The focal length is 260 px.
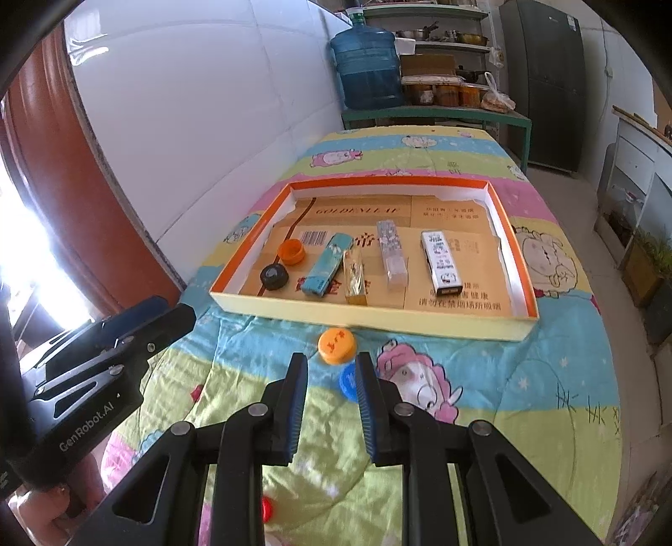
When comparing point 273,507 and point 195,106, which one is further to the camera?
point 195,106

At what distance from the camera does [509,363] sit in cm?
16.5

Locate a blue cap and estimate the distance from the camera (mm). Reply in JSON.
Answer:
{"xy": [347, 380], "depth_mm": 179}

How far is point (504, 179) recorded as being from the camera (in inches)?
13.56

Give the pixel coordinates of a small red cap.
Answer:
[265, 509]

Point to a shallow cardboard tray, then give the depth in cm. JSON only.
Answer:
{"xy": [378, 321], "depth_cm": 20.1}

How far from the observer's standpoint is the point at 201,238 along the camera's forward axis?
1.102ft

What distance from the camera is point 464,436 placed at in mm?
66

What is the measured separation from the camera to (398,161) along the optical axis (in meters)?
0.437

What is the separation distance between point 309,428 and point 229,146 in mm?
427

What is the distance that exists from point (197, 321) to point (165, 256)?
102 mm

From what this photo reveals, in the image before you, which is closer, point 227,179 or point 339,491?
point 339,491

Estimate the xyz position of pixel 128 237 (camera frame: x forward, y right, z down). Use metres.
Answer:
(0.223, -0.238, -0.065)

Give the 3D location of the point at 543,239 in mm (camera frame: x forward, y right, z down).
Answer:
(240, 265, -68)

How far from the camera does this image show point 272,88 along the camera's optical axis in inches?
17.09

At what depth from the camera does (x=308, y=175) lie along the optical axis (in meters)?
0.466

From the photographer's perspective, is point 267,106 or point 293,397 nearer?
point 293,397

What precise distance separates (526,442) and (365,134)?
75.0cm

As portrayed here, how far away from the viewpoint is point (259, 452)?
0.064 m
